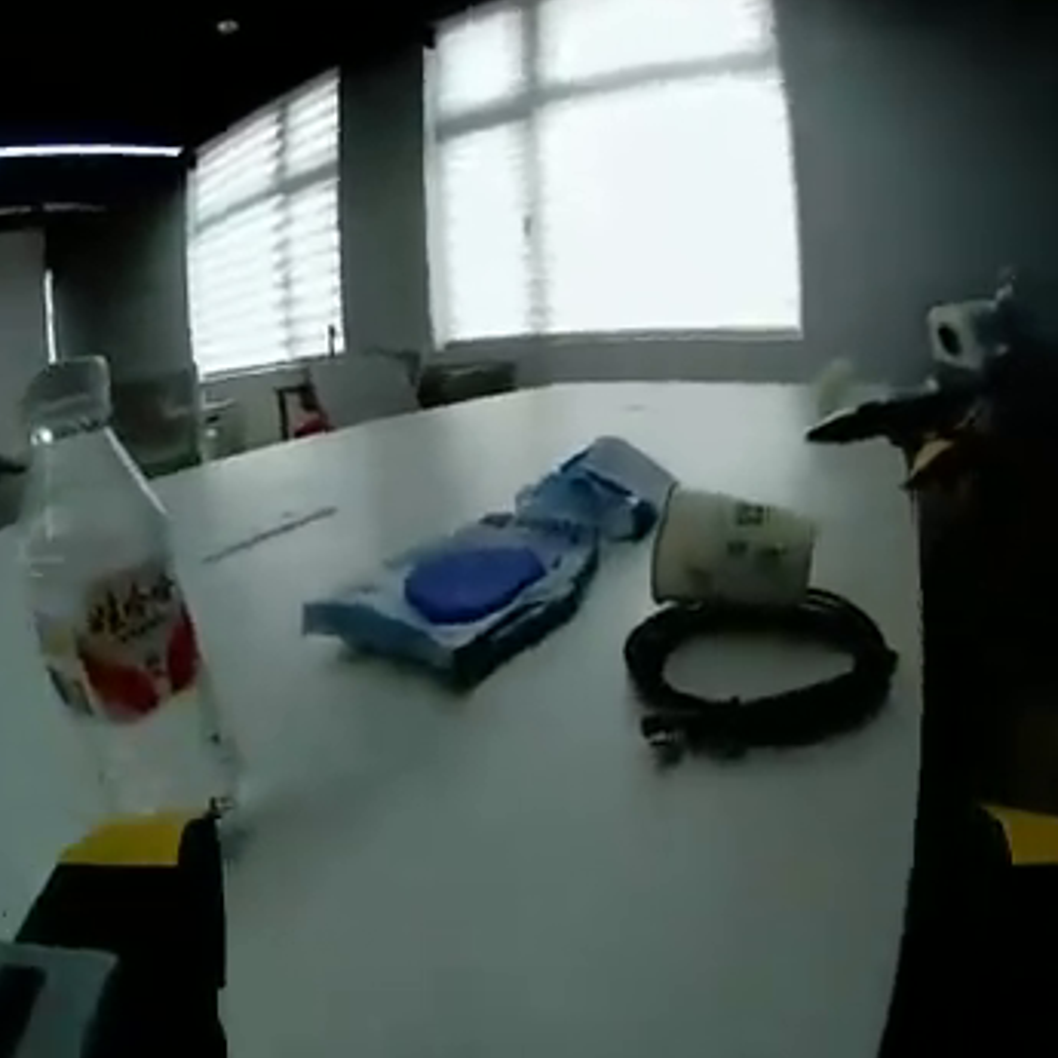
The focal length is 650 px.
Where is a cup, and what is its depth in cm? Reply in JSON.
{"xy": [725, 550], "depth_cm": 33.5}
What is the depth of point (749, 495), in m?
0.638
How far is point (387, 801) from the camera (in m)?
0.225
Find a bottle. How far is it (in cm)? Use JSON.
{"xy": [111, 614], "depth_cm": 15.1}
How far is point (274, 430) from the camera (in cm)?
373.4
